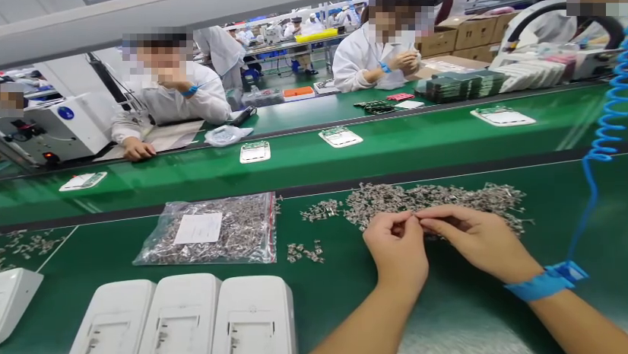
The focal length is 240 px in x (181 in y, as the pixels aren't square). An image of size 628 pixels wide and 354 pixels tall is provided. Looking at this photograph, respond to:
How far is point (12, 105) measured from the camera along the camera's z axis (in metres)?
0.812

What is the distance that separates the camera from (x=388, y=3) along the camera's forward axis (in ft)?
2.681

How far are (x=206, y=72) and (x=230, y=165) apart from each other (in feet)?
2.005

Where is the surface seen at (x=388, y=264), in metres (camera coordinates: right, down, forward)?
(0.084, 0.135, 0.342)

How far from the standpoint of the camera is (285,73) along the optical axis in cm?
424.4

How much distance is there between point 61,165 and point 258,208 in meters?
0.968

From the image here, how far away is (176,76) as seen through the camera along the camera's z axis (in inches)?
30.34

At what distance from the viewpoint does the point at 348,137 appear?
719 millimetres

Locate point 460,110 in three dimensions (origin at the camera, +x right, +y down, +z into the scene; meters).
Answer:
(0.660, -0.409, 1.183)

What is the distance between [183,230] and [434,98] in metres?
0.925

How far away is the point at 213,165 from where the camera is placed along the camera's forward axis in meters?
1.185

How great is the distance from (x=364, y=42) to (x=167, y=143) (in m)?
1.004

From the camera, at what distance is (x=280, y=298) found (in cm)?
34.3

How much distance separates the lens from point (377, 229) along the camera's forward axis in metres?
0.363

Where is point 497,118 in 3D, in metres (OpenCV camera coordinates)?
(0.497, -0.221, 0.736)

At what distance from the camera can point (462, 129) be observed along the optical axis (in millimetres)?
1263
